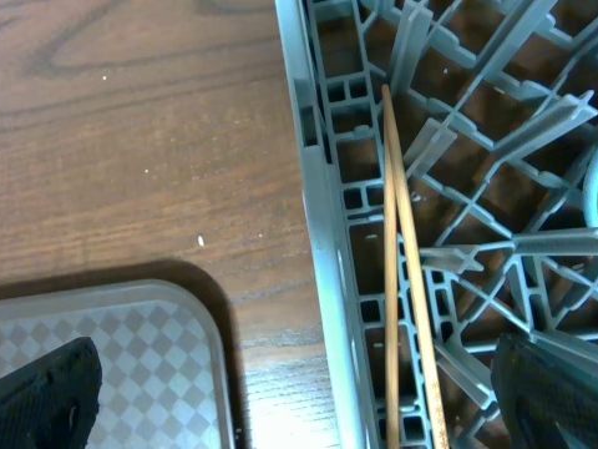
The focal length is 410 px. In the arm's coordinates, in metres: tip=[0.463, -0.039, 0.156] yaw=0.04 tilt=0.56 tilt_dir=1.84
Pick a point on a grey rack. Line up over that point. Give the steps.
Grey rack: at (521, 278)
Spot straight below the gripper: (325, 308)
Offset right in the image ≈ 0.111 m
Offset up in the image ≈ 0.020 m
Image right, in the arm's axes = (cos(yaw), sin(yaw)) = (cos(0.04), sin(0.04)) = (0.999, 0.040)
Image up, in the arm's axes = (-sin(yaw), cos(yaw)) = (-0.040, 0.999)
Move = offset right · image right + offset up · image up = 0.111 · (0.999, 0.040) + 0.020 · (-0.040, 0.999) = (0.110, 0.024) m
Target = tip + move = (0.463, -0.039) + (0.110, 0.024) = (0.573, -0.015) m
Length of the move = √(0.110² + 0.024²) = 0.113 m
Lined up before moving (within 0.02 m)? 0.113 ≥ 0.02, so no
